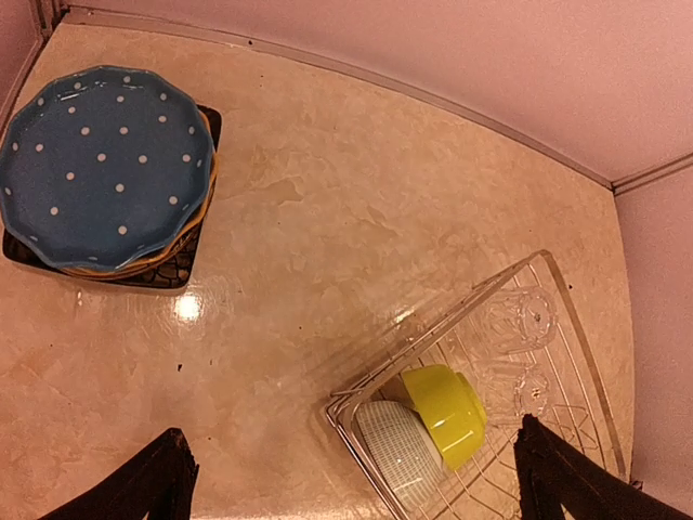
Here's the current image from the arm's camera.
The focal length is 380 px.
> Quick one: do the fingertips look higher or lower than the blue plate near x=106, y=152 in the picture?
lower
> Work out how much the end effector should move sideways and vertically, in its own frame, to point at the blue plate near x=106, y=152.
left by 20.8 centimetres, then up by 4.9 centimetres
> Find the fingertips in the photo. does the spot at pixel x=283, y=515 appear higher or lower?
lower
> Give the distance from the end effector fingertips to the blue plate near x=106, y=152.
31.3 centimetres
